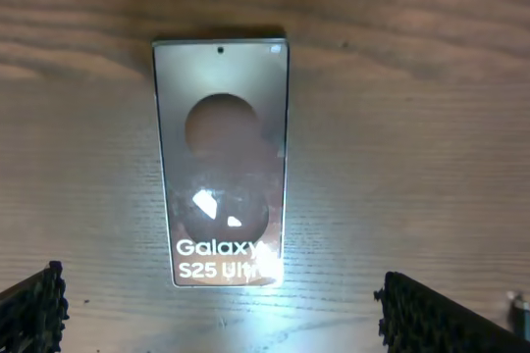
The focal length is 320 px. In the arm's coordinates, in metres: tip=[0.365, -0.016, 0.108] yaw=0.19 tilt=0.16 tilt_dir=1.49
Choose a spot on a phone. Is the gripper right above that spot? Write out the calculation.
Phone: pixel (221, 162)
Spot straight below the gripper: (222, 177)
Gap right in the image ≈ 0.000 m
Gap up in the image ≈ 0.010 m
Image right, in the arm's axes = (cos(yaw), sin(yaw)) = (cos(0.19), sin(0.19)) = (0.982, 0.189)
Image up, in the arm's axes = (-sin(yaw), cos(yaw)) = (-0.189, 0.982)
Move = gap right · image right + gap up · image up = 0.000 · (0.982, 0.189) + 0.010 · (-0.189, 0.982) = (-0.002, 0.010) m
Target = tip + move = (0.365, -0.016) + (-0.002, 0.010) = (0.363, -0.006) m
Distance to move = √((-0.002)² + 0.010²) = 0.010 m
Lined up (within 0.02 m)? 0.010 < 0.02, so yes
